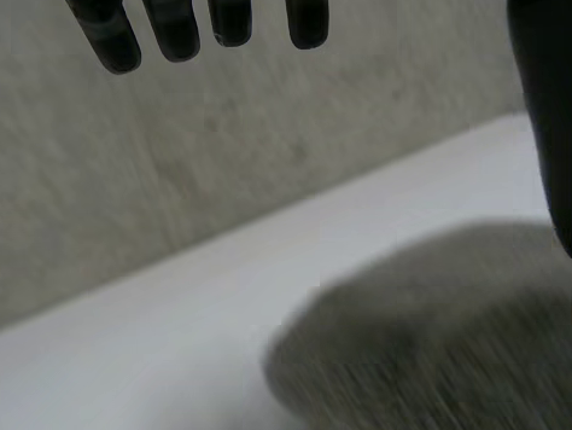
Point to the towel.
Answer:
[501,359]

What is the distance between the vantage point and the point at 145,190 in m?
0.61

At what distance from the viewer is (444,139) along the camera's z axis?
0.79 meters

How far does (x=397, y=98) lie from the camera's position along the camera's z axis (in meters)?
0.75

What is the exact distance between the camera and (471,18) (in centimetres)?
79.0

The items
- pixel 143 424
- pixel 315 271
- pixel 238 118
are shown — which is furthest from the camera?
pixel 238 118

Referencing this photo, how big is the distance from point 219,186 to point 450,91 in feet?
1.43

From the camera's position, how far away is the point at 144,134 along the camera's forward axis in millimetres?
606

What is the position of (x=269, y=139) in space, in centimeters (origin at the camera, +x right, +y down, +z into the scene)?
(-2.2, -10.7, 67.2)

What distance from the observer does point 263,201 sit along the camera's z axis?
0.68m

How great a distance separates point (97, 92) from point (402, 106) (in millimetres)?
452

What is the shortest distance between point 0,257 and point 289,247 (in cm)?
32.8

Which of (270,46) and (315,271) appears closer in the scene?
(315,271)

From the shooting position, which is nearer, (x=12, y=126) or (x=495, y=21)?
(x=12, y=126)

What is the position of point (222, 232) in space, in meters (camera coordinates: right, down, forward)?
(-0.086, 0.023, 0.659)

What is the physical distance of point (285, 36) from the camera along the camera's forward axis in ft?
2.18

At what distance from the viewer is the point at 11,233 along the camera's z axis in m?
0.56

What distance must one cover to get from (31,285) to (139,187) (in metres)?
0.17
